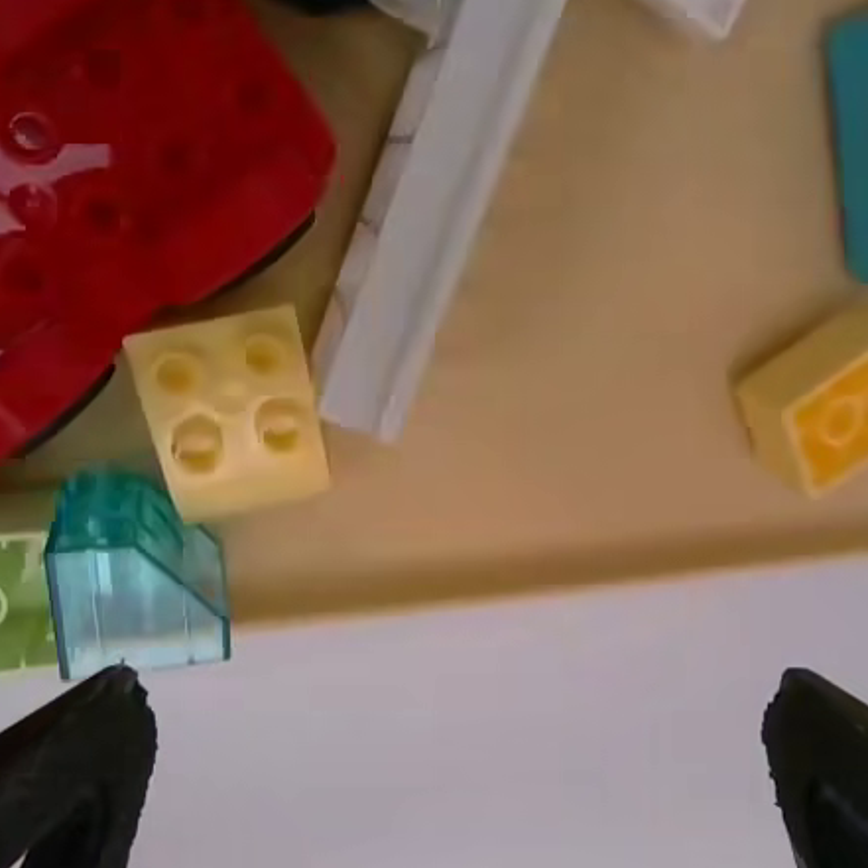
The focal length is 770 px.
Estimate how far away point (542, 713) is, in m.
0.24
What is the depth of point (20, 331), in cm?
13.2
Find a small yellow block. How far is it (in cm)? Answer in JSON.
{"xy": [227, 396], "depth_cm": 15.0}
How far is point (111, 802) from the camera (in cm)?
8.4
